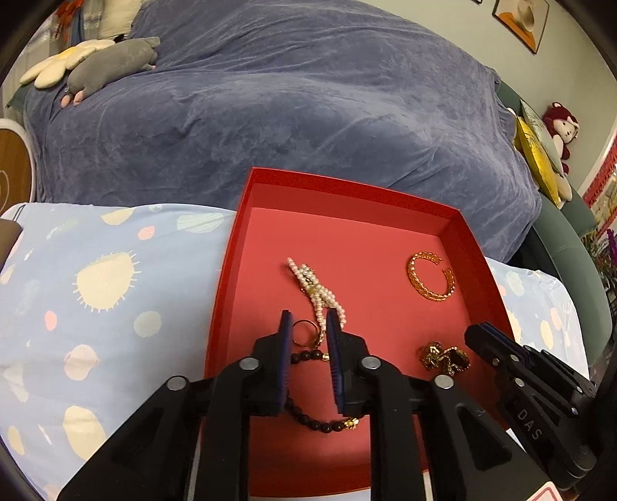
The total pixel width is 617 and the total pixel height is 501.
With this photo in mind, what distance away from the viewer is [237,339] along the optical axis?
0.16 m

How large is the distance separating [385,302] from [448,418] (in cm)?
15.9

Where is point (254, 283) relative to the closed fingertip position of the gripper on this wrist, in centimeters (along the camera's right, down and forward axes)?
(-4.4, -1.5, 5.9)

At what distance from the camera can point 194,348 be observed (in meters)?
0.15

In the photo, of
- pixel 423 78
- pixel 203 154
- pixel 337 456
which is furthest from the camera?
pixel 423 78

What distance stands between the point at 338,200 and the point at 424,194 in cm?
53.8

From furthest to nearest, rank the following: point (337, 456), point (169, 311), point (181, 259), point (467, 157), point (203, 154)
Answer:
1. point (467, 157)
2. point (203, 154)
3. point (181, 259)
4. point (169, 311)
5. point (337, 456)

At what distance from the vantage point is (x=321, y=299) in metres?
0.18

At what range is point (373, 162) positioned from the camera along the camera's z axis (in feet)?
1.93

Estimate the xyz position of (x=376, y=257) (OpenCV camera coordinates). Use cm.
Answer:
(6.6, -0.2, 23.4)

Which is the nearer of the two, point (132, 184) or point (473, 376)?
point (473, 376)

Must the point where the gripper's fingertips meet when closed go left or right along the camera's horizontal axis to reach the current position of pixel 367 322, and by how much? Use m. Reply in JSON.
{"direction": "right", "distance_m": 0.048}

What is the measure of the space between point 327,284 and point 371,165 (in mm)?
500

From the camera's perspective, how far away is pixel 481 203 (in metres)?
0.67

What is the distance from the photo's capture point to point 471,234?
221mm

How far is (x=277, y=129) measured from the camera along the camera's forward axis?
528 millimetres

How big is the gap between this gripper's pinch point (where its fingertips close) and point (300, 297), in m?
0.06

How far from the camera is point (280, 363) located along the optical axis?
8.0 cm

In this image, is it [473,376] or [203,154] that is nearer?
[473,376]

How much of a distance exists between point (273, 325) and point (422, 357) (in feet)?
0.42

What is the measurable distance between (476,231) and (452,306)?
0.70 meters

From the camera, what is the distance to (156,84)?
0.47 m

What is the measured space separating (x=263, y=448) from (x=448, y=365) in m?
0.16

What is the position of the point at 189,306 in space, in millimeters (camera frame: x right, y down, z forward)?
(-92, 36, 164)

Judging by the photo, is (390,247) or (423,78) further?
(423,78)

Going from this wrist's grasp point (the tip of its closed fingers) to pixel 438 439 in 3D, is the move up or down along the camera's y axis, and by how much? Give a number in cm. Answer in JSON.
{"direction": "down", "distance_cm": 1.9}

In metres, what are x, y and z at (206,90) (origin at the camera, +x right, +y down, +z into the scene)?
(-0.283, -0.462, 0.488)
